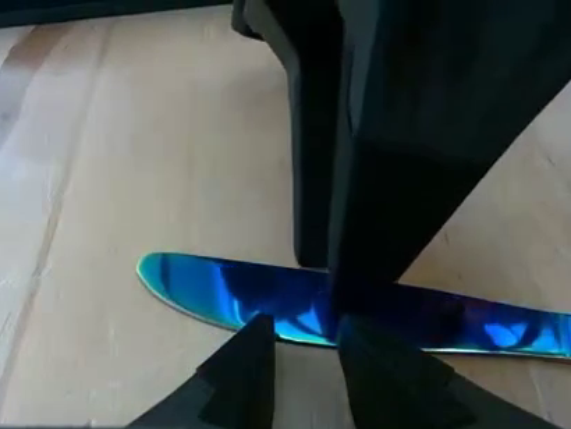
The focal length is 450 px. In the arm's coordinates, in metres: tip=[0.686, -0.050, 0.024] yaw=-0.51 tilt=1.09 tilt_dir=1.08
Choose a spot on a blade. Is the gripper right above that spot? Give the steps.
Blade: pixel (236, 295)
Where the gripper would land: (310, 339)
Gap right in the picture ≈ -0.019 m
Gap up in the picture ≈ 0.016 m
Picture right, in the arm's axes = (cos(yaw), sin(yaw)) = (cos(-0.51), sin(-0.51)) = (0.873, -0.488)
Picture up, in the arm's axes = (-sin(yaw), cos(yaw)) = (0.488, 0.873)
Move = gap right × picture right + gap up × picture up = -0.019 × (0.873, -0.488) + 0.016 × (0.488, 0.873) = (-0.009, 0.023) m
New position = tip + move = (0.686, -0.050) + (-0.009, 0.023) = (0.677, -0.027) m
Distance to move = √((-0.009)² + 0.023²) = 0.025 m
Lined up (within 0.02 m)? 0.025 ≥ 0.02, so no
